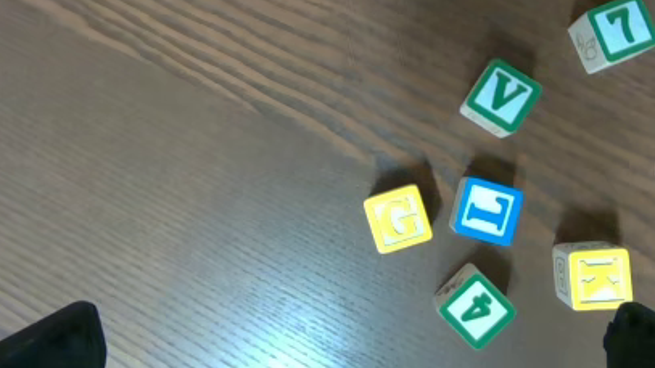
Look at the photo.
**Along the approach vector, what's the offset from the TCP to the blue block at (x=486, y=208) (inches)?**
Close to 6.3 in.

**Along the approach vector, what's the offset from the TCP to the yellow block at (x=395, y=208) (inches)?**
Close to 6.4 in.

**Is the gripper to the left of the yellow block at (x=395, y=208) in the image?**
yes

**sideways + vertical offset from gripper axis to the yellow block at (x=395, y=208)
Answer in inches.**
Shift 1.0 in right and 3.0 in down.

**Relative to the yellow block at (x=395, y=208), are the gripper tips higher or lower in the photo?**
In the photo, the gripper tips appear lower than the yellow block at (x=395, y=208).

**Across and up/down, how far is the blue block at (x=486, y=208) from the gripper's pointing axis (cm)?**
Move the gripper 7.2 cm right and 7.4 cm down.

